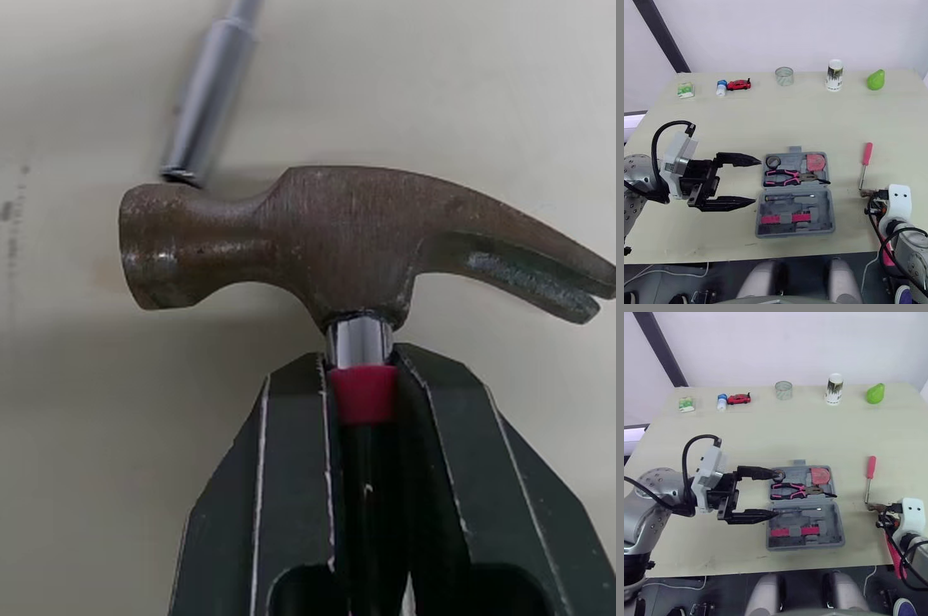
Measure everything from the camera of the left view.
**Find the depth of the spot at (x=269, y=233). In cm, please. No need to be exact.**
Approximately 9 cm.

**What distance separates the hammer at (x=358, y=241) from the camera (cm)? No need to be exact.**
Approximately 9 cm.

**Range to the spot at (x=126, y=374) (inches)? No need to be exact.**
Approximately 4 in.

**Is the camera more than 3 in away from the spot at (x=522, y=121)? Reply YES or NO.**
YES.

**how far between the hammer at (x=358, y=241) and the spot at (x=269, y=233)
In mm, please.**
Approximately 13 mm.

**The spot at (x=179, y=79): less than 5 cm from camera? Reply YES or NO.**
NO.

